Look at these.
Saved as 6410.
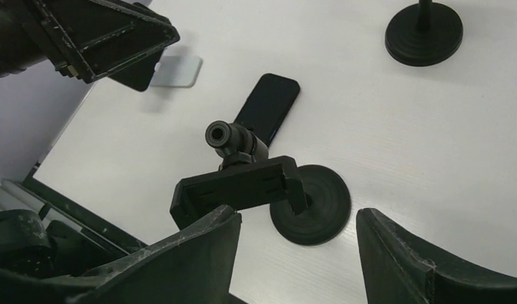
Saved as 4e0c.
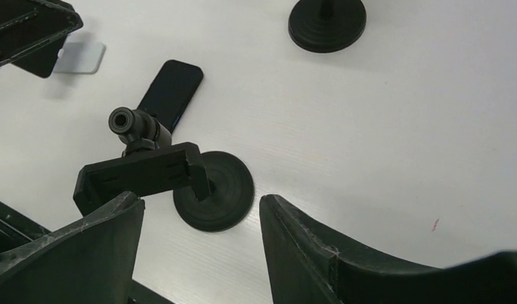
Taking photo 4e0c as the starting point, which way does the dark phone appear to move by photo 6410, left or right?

right

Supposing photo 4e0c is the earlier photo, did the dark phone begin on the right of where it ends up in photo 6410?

no

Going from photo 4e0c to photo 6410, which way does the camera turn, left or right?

left

